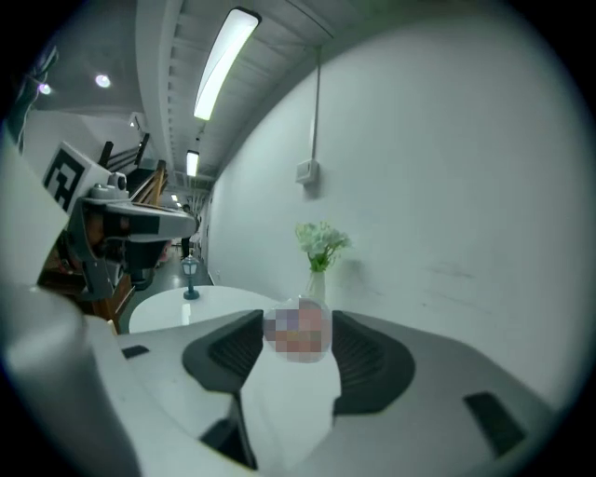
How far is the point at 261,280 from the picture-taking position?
0.850 m

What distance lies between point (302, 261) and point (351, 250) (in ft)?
0.749

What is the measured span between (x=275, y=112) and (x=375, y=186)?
1.124 metres

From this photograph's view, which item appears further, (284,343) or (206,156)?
(206,156)

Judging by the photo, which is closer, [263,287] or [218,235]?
[263,287]

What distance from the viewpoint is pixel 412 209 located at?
0.965 feet

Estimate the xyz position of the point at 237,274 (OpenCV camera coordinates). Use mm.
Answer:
(-580, 309, 1225)

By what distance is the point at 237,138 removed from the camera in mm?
1852

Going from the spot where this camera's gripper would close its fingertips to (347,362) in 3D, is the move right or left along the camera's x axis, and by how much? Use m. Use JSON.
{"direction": "right", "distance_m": 0.038}

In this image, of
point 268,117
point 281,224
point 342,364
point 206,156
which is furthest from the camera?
point 206,156

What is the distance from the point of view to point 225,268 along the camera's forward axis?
1568 mm

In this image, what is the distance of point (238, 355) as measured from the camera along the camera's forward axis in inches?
2.58

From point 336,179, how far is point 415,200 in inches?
10.74

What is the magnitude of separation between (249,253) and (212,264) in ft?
6.145

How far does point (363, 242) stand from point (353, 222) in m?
0.073

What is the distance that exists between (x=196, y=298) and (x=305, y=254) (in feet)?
1.727

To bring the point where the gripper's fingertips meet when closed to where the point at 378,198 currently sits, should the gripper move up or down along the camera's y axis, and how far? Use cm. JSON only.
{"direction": "up", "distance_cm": 17.3}

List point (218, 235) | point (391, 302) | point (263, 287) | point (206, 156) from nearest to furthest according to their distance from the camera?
point (391, 302) → point (263, 287) → point (218, 235) → point (206, 156)

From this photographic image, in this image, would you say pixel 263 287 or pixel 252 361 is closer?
pixel 252 361

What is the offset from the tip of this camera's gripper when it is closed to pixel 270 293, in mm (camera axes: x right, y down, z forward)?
(-157, 241, 653)

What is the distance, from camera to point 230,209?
1.555 metres

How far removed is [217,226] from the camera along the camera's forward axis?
215.1 centimetres

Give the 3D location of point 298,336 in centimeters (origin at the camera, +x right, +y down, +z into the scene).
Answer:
(-0.1, 7.1, 9.2)

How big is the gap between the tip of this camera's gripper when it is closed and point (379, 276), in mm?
336

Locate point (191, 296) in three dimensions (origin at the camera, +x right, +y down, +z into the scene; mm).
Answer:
(-478, 246, 508)

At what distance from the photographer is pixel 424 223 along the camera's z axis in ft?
0.893

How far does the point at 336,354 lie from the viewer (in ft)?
0.275
